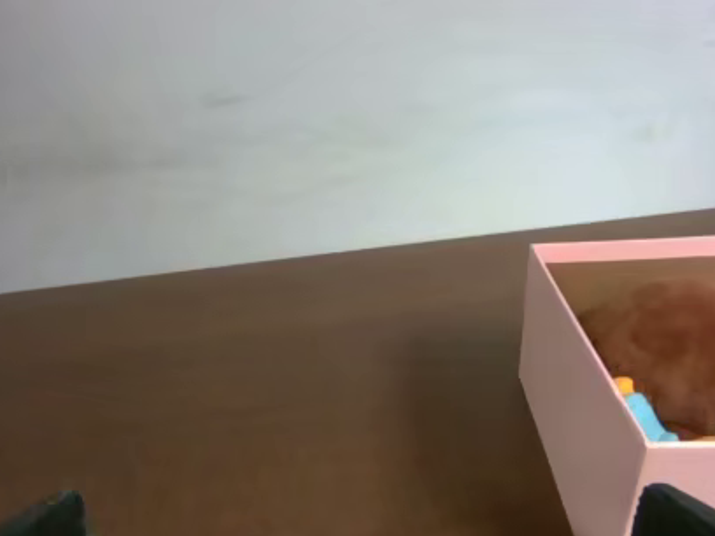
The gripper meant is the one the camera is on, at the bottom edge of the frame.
**How much does the wrist need to advance for the fingertips to be even with the fuzzy brown plush? Reply in plain English.**
Approx. 20.7 centimetres.

**By how much, and which way, is the fuzzy brown plush off to the side of the gripper? Reply in plain English.**
That's 17.0 centimetres right.

